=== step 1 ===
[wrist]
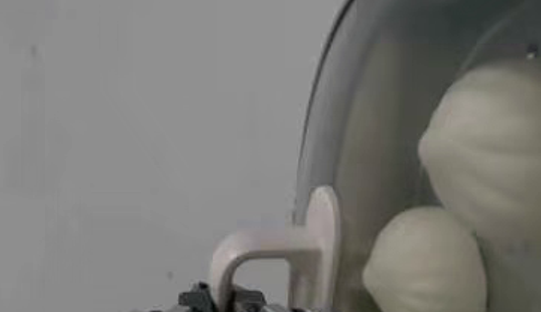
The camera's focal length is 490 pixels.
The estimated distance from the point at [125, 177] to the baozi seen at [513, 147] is 37.0 centimetres.
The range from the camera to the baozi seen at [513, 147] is 19.7 centimetres.
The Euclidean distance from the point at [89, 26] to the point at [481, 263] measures 39.3 centimetres.
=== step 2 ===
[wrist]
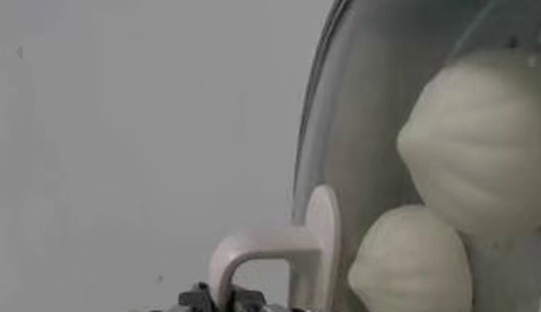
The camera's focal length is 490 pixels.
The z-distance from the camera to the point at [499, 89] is 19.4 centimetres.
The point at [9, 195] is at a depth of 45.9 centimetres.
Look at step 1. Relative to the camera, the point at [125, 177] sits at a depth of 48.2 centimetres.
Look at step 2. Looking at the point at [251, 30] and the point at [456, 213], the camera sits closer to the point at [456, 213].
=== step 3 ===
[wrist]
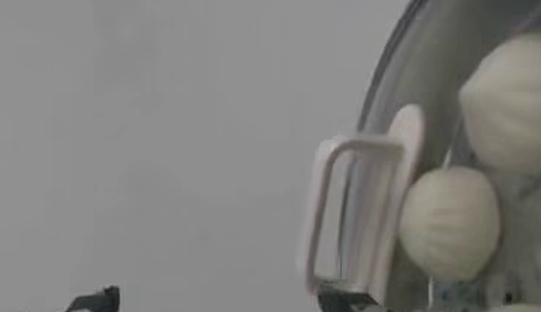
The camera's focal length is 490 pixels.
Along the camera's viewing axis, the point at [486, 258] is 33.0 centimetres out.
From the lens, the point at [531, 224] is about 30.8 centimetres away.
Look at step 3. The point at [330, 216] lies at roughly 57.5 centimetres from the camera.
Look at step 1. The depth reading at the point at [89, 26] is 46.8 centimetres.
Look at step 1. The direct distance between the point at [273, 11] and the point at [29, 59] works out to 24.6 centimetres.
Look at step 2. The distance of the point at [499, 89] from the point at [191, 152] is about 33.4 centimetres.
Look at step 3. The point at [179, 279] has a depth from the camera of 55.0 centimetres.
